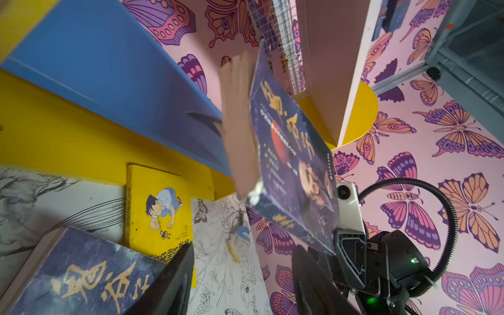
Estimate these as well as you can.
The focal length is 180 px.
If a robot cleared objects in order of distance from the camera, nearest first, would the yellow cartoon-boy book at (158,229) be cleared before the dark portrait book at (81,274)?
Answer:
No.
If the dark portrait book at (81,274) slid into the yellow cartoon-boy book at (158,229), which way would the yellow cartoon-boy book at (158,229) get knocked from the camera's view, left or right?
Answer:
Right.
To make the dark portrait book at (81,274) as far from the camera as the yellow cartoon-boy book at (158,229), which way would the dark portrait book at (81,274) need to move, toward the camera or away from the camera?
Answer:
Away from the camera.
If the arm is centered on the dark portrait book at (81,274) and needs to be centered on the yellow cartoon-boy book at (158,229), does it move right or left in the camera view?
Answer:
Right.
